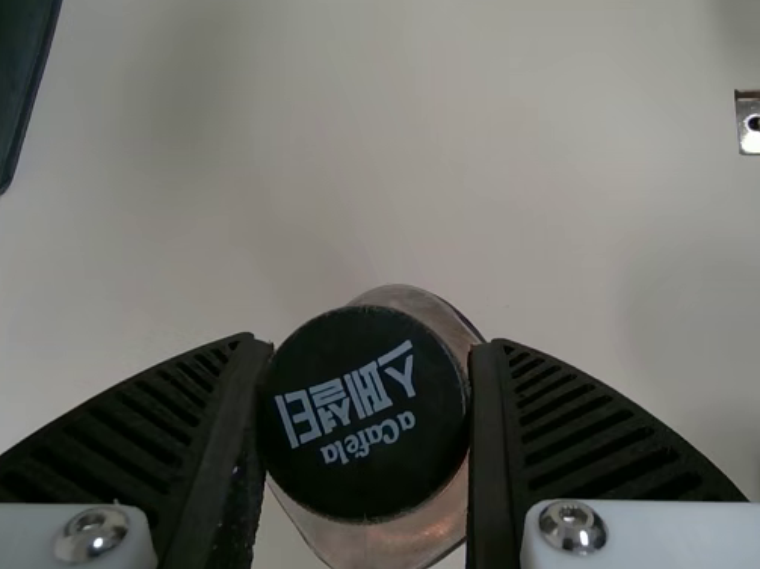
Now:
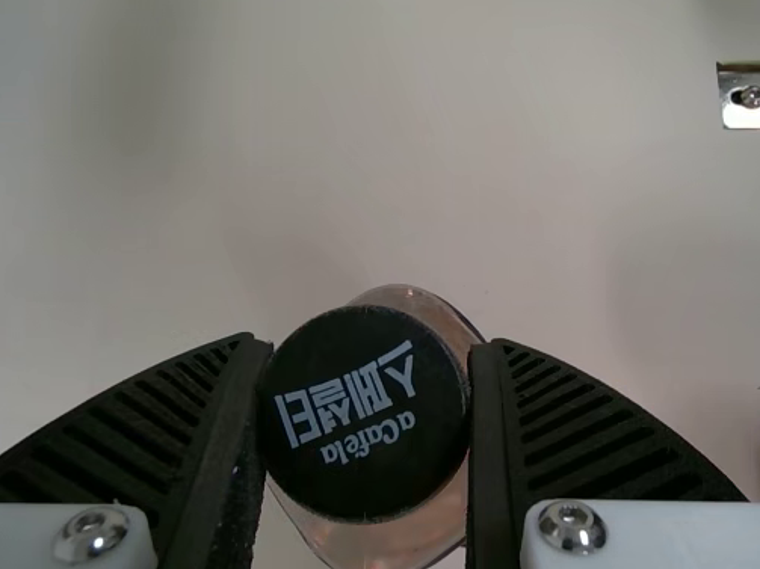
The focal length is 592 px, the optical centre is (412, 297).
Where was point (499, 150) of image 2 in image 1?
[522, 170]
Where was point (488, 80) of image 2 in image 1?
[514, 104]
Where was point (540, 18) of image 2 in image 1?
[565, 45]
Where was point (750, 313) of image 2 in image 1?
[759, 331]
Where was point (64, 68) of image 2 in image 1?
[122, 87]
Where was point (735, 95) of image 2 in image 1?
[752, 122]
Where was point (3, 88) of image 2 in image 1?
[67, 105]
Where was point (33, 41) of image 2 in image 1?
[95, 62]
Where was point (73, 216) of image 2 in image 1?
[127, 224]
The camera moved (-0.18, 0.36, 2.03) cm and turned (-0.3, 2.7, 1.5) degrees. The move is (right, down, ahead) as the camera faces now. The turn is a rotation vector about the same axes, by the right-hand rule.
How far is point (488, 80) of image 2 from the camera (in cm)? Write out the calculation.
Same point in image 1: (514, 104)
Lens distortion: small
Corrected for the turn = (514, 104) rotated by (0.3, -2.7, -1.5) degrees = (481, 100)
Shift in y = 100 - 80 = 20 px
Pixels from centre = 100 - 297 = -197 px
Depth = (focal length × move down - pixels from centre × move ahead) / shift = (592 × 0.36 - (-197) × 2.03) / 20 = (213.12 - (-399.91)) / 20 = 613.03 / 20 = 30.7 cm
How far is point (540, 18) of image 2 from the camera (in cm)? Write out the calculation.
Same point in image 1: (565, 45)
Lens distortion: small
Corrected for the turn = (565, 45) rotated by (0.3, -2.7, -1.5) degrees = (529, 41)
Shift in y = 41 - 18 = 23 px
Pixels from centre = 41 - 297 = -256 px
Depth = (focal length × move down - pixels from centre × move ahead) / shift = (592 × 0.36 - (-256) × 2.03) / 23 = (213.12 - (-519.68)) / 23 = 732.8 / 23 = 31.9 cm
